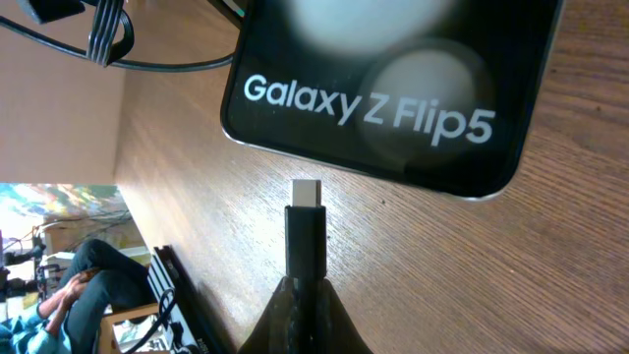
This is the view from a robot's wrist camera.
1. Find the depth of the spot at pixel [565, 111].
A. 26.1 centimetres B. 13.9 centimetres
B
2. the depth at the spot at pixel [443, 81]?
A. 12.3 centimetres B. 6.7 centimetres
B
3. The spot at pixel [425, 285] is how far from the camera?
A. 18.6 centimetres B. 33.2 centimetres
A
4. How far from the camera would you say the spot at pixel [335, 102] is?
A. 7.5 centimetres B. 17.8 centimetres C. 11.6 centimetres
A
